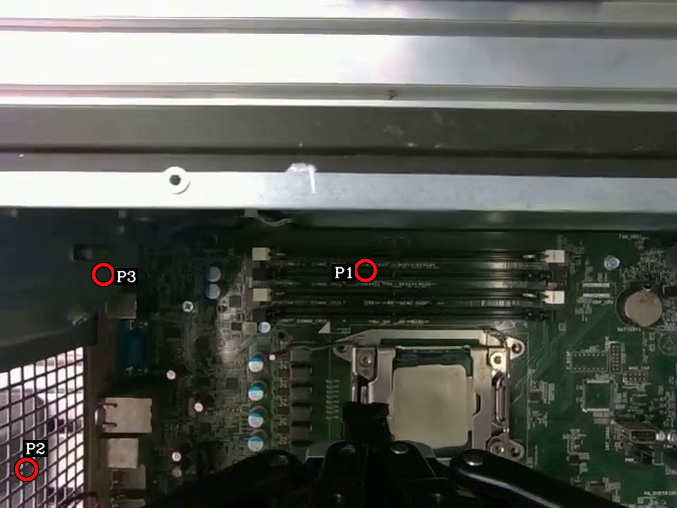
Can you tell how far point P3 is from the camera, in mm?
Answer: ~159 millimeters
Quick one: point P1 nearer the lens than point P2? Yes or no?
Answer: No
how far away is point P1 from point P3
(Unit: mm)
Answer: ~122 millimeters
